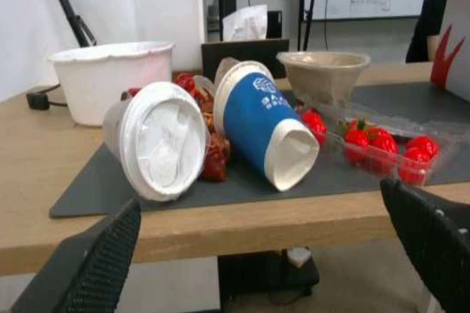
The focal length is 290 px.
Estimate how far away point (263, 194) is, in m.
0.289
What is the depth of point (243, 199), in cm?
28.2
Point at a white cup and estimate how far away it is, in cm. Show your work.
Location: (153, 130)
Edges: (122, 166), (201, 116)
Apparent size = √((201 − 122)² + (166 − 116)²) = 93 px
Real size ≈ 7.9 cm
Depth = focal length × real size / apparent size = 290 × 7.9 / 93 = 24.6 cm
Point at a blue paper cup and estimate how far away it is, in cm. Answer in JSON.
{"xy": [255, 115], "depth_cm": 29.4}
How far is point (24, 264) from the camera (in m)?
0.239
